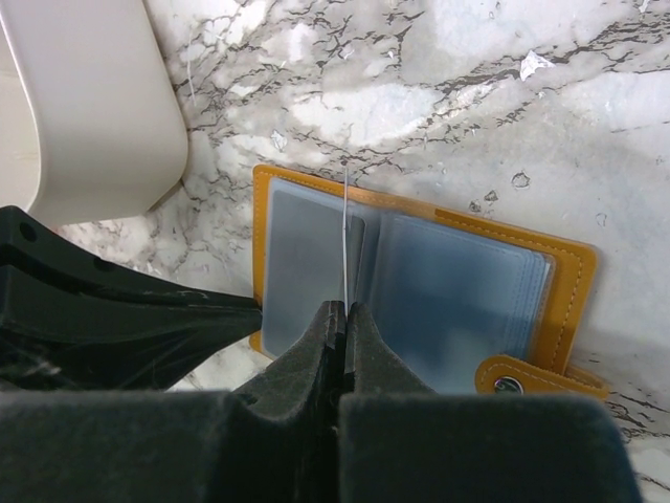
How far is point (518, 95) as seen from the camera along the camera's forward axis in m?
0.148

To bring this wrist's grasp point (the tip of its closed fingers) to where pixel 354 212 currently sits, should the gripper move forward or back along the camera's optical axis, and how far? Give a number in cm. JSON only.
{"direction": "forward", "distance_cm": 4.4}

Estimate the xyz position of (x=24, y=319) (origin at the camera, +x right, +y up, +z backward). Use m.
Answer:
(-0.099, -0.022, -0.151)

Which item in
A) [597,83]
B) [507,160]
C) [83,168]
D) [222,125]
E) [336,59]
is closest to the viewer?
[597,83]

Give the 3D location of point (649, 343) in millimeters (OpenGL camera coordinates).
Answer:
(97, -28, -133)

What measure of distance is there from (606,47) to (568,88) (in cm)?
1.5

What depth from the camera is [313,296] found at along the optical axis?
0.215m

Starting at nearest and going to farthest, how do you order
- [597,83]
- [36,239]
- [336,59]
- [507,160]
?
[597,83] < [507,160] < [36,239] < [336,59]

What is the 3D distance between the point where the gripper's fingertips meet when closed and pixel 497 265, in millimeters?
55

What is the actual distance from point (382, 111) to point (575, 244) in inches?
3.57

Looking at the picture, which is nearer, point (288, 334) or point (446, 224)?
point (446, 224)

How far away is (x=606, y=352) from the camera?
0.463ft

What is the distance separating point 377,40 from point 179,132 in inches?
5.42

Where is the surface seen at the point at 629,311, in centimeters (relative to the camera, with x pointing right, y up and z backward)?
(9.2, -1.9, -13.5)

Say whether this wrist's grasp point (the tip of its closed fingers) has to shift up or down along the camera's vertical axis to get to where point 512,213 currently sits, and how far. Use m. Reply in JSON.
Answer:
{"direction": "up", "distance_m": 0.033}

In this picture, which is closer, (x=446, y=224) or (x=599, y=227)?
(x=599, y=227)

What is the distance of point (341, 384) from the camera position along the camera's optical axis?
9.1 centimetres

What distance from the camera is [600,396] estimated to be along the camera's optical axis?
136 mm

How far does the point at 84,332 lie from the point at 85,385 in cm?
3.2

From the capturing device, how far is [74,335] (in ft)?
0.544

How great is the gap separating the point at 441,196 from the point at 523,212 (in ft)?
0.105

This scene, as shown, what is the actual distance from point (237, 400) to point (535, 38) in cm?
15.1

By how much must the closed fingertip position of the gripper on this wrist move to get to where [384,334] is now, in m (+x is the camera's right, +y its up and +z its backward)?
(0.017, -0.016, -0.044)

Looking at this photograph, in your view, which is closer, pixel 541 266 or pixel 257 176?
pixel 541 266

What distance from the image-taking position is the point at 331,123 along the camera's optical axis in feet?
0.663

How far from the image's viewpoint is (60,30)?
23.0cm

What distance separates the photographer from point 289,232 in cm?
21.8
